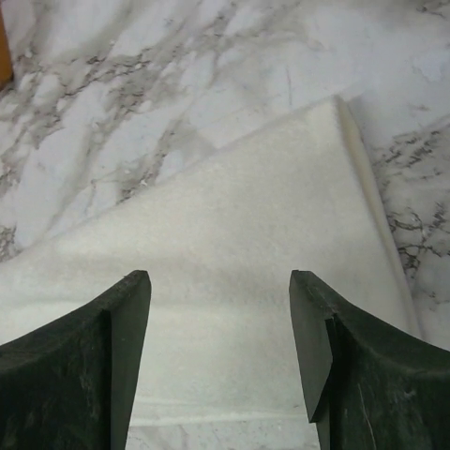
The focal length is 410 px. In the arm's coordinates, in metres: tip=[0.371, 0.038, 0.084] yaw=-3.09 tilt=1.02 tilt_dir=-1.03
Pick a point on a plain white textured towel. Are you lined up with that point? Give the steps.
Plain white textured towel: pixel (270, 211)
Where the gripper would land if it went straight down: (308, 260)
Gap right in the image ≈ -0.022 m
Gap up in the image ≈ 0.025 m
Image right, in the arm's axes = (cos(yaw), sin(yaw)) = (cos(-3.09), sin(-3.09)) = (-0.999, -0.052)
Image up, in the arm's axes = (-sin(yaw), cos(yaw)) = (0.052, -0.999)
Move = gap right × image right + gap up × image up = -0.022 × (-0.999, -0.052) + 0.025 × (0.052, -0.999) = (0.023, -0.024) m
Goal = tip + move = (0.371, 0.038) + (0.023, -0.024) = (0.394, 0.014) m
Length of the move = √(0.023² + (-0.024)²) = 0.033 m
Lined up (within 0.02 m)? 0.033 ≥ 0.02, so no
